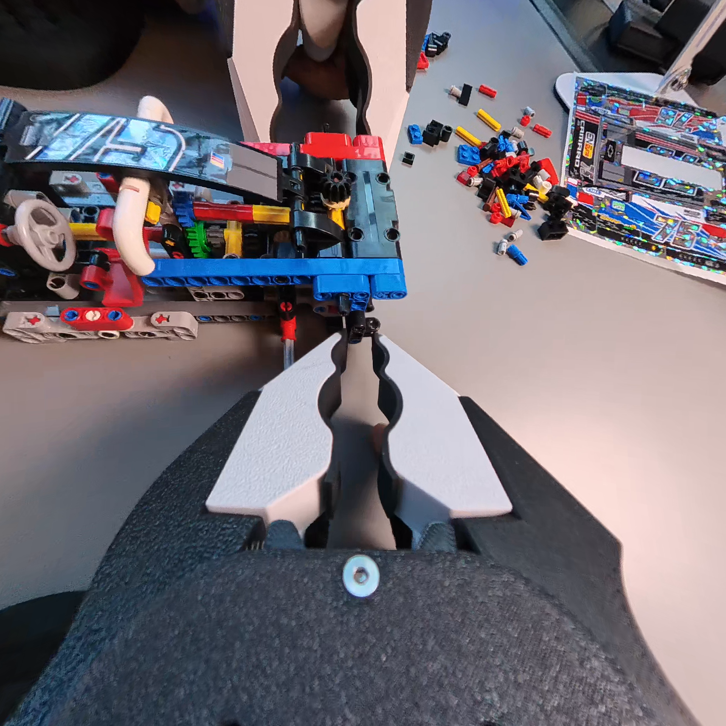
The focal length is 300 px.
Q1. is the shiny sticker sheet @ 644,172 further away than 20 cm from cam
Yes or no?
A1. Yes.

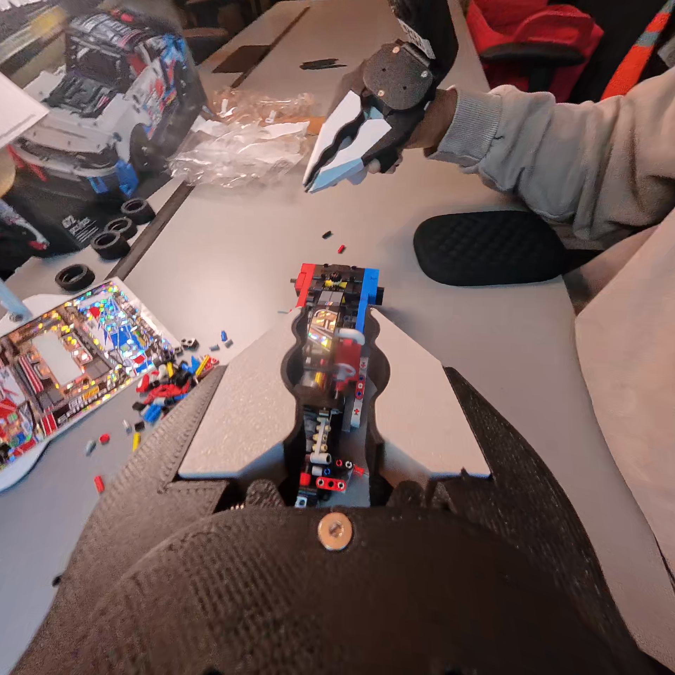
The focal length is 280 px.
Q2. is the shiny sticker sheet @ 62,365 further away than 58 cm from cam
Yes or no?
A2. No.

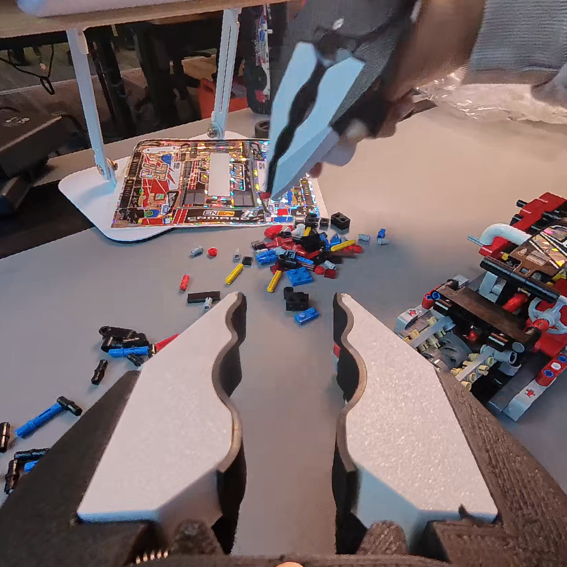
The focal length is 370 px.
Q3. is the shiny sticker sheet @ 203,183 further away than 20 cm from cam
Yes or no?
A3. Yes.

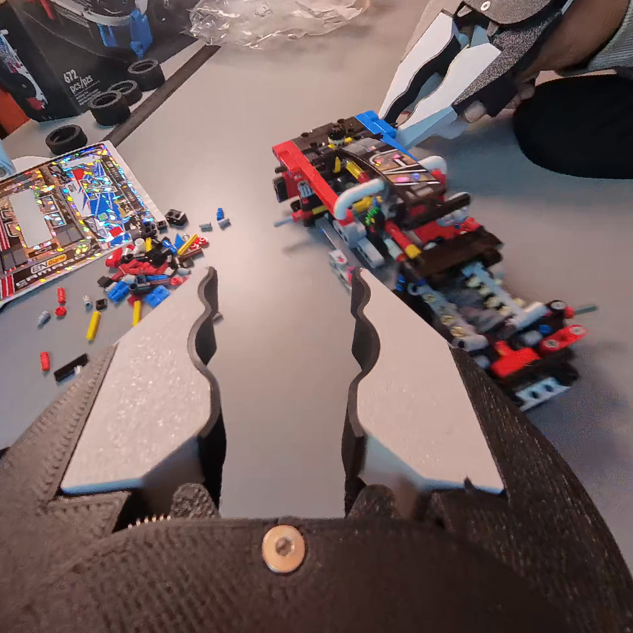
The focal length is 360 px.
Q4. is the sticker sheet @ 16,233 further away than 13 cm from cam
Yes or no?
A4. Yes.

